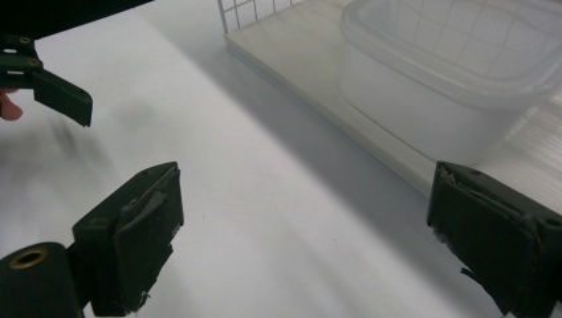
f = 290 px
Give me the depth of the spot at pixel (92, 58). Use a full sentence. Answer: The spot at pixel (92, 58) appears at a camera distance of 0.315m.
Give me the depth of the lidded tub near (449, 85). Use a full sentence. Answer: The lidded tub near (449, 85) appears at a camera distance of 0.143m.
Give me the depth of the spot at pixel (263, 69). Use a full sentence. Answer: The spot at pixel (263, 69) appears at a camera distance of 0.272m.
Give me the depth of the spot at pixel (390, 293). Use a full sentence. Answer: The spot at pixel (390, 293) appears at a camera distance of 0.157m.
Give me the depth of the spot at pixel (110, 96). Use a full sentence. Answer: The spot at pixel (110, 96) appears at a camera distance of 0.276m.
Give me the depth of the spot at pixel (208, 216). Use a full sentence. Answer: The spot at pixel (208, 216) appears at a camera distance of 0.193m.
